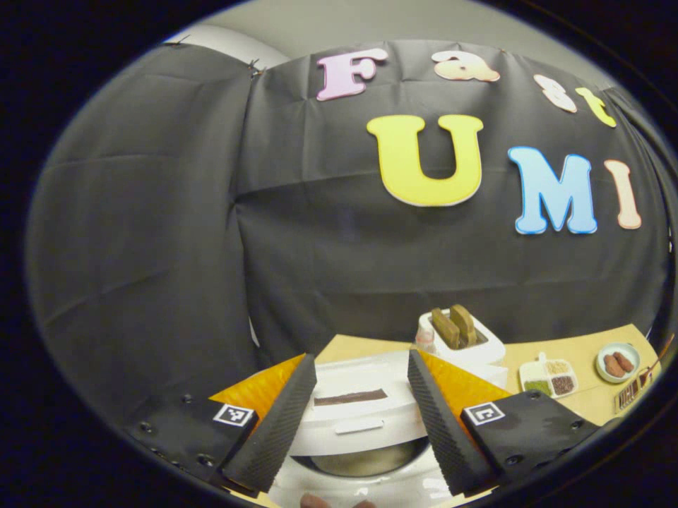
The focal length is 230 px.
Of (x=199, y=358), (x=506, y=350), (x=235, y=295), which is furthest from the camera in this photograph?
(x=235, y=295)

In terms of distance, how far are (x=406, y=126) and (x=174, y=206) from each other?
0.774 m

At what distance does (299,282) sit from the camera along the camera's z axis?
800mm

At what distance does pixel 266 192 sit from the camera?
781mm

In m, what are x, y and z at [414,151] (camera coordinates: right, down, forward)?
(0.216, -0.349, 0.578)

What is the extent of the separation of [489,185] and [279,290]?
828 millimetres

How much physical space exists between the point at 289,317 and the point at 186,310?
0.406 meters

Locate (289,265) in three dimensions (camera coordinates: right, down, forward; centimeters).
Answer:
(-17.8, 4.7, 79.7)

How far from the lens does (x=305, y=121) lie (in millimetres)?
694

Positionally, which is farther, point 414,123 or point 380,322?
point 380,322

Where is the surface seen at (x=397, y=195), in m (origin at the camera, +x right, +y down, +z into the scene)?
(0.171, -0.196, 0.626)

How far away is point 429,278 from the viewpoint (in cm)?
63.9

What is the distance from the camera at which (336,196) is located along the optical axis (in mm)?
691

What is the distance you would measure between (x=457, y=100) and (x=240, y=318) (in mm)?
1169

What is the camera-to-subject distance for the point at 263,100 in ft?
2.453

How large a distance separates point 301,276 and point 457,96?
907 mm

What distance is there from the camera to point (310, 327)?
0.827 m

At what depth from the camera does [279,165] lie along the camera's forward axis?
0.759 m

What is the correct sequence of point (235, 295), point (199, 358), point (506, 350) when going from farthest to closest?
point (235, 295)
point (199, 358)
point (506, 350)

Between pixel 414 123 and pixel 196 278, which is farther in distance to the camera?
pixel 196 278

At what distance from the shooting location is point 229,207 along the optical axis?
772 mm

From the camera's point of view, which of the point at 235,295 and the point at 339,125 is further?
the point at 235,295

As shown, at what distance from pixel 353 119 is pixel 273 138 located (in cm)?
32.7
